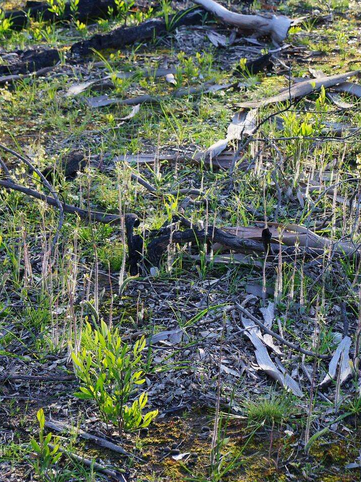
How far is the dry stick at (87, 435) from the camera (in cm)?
275.6
